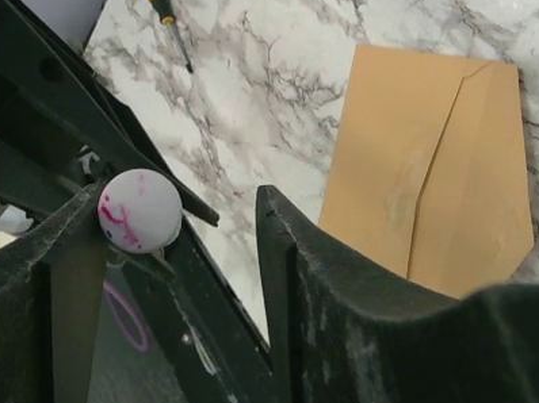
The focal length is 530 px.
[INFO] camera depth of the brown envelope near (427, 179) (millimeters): 395
